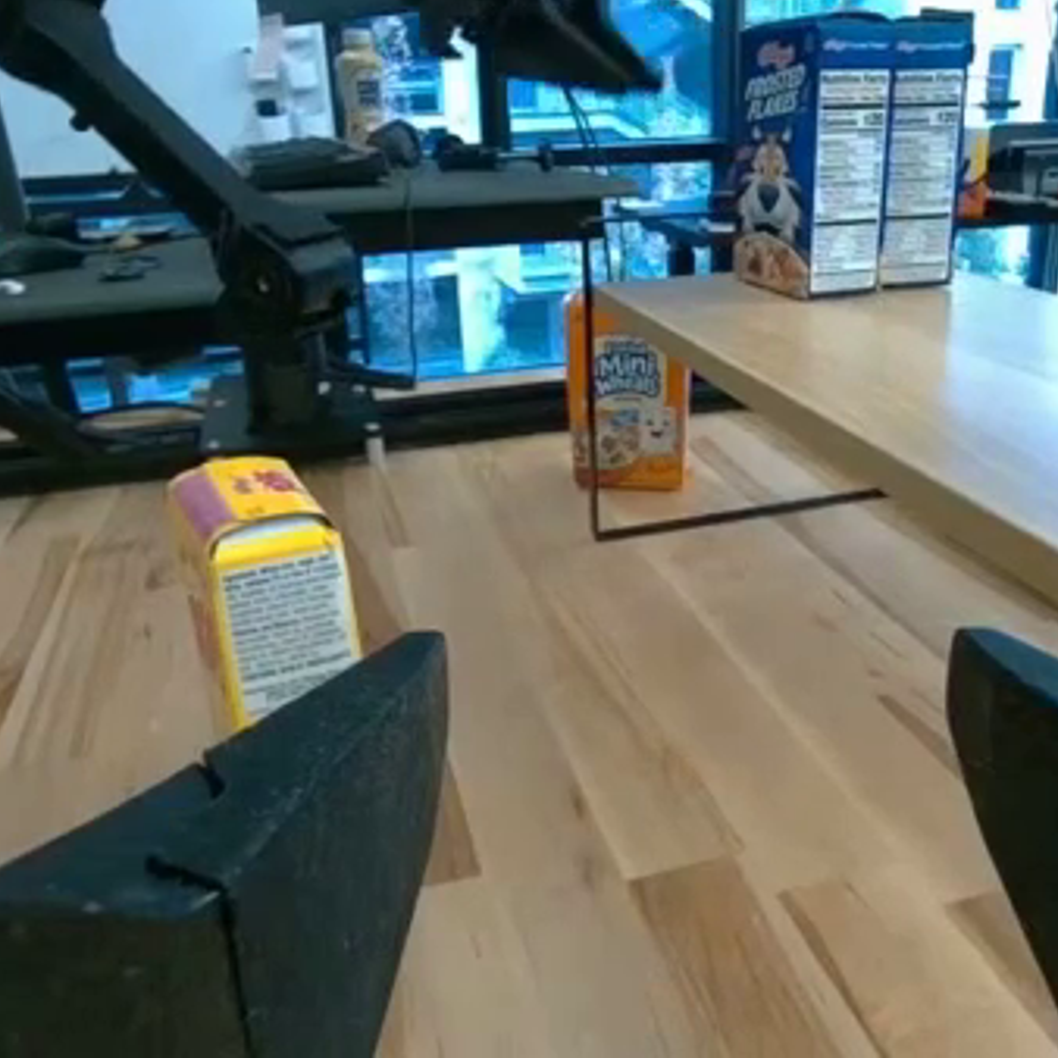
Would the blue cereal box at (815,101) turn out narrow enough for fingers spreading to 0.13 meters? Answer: yes
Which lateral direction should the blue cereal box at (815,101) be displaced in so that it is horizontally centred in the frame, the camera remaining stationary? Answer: left
